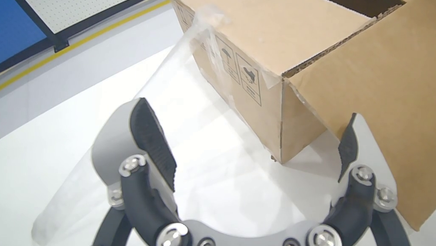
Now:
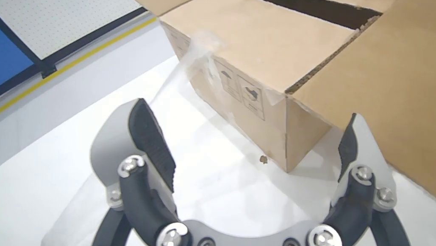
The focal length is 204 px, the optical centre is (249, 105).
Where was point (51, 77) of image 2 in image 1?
[63, 51]
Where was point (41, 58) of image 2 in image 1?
[54, 32]
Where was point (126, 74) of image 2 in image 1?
[137, 54]
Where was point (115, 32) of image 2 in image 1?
[128, 11]
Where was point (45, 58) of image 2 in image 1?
[59, 33]
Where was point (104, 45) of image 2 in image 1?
[117, 23]
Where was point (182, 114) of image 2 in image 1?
[185, 96]
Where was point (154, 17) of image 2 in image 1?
out of view
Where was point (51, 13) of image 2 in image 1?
out of view
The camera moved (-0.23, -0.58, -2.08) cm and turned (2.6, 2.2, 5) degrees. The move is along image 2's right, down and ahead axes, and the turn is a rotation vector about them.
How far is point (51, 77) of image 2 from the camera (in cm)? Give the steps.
Match in image 1: (63, 51)
Lens distortion: too large to triangulate
Estimated depth ~ 174.0 cm
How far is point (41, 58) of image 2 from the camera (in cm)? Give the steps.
Match in image 1: (54, 32)
Lens distortion: too large to triangulate
Estimated depth ~ 171.8 cm
